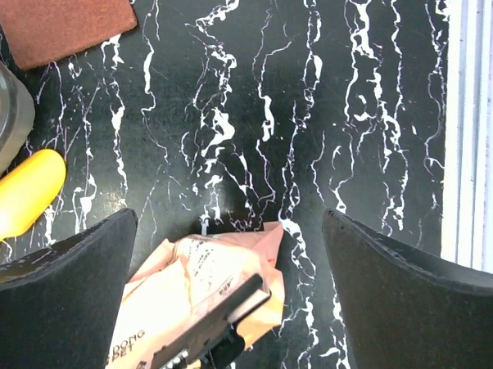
Question: Along the approach vector, what's the offset from the TCP to the yellow scoop? A rough figure will do. Tell me briefly.
Answer: Around 12 cm to go.

Question: In image terms, is the yellow scoop left of the end effector? Answer yes or no.
Answer: Yes.

